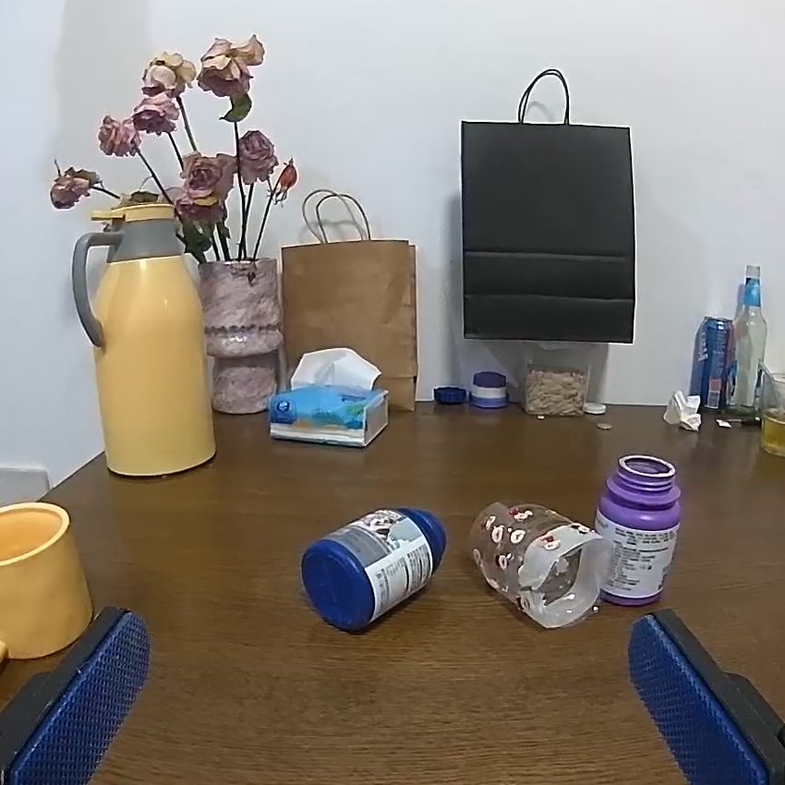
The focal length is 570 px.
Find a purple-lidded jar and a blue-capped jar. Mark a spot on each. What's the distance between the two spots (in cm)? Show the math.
Purple-lidded jar: pixel (639, 511), depth ≈ 36.4 cm
Blue-capped jar: pixel (378, 561), depth ≈ 34.9 cm
Gap across the image ≈ 18.1 cm
Depth gap = 36.4 - 34.9 = 1.5 cm
Total distance = √(gap across the image² + depth gap²) = √(18.1² + 1.5²) = 18.2 cm
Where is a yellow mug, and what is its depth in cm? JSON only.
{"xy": [18, 585], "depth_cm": 29.3}
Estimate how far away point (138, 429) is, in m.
0.60
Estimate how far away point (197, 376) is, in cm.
63.7
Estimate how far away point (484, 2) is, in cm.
72.6
